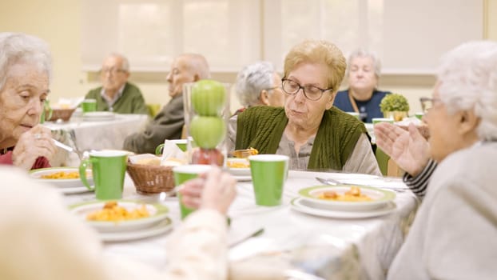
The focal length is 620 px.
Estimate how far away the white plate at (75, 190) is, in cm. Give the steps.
Edges: (60, 192), (91, 190)
Real span ≈ 8.7 cm
Apparent span = √((91 - 60)² + (192 - 190)²) = 31 px
Distance from the camera = focal length · real span / apparent span = 620 · 8.7 / 31 = 174.0 cm
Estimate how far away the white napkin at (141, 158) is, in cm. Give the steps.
Edges: (128, 160), (158, 158)
Real span ≈ 9.1 cm
Apparent span = √((158 - 128)² + (160 - 158)²) = 30 px
Distance from the camera = focal length · real span / apparent span = 620 · 9.1 / 30 = 188.1 cm
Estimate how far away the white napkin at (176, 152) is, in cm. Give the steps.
Edges: (161, 158), (187, 158)
Real span ≈ 8.1 cm
Apparent span = 187 - 161 = 26 px
Distance from the camera = focal length · real span / apparent span = 620 · 8.1 / 26 = 193.2 cm
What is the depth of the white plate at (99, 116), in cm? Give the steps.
Edges: (82, 116), (115, 116)
Real span ≈ 25.5 cm
Apparent span = 115 - 82 = 33 px
Distance from the camera = focal length · real span / apparent span = 620 · 25.5 / 33 = 479.1 cm
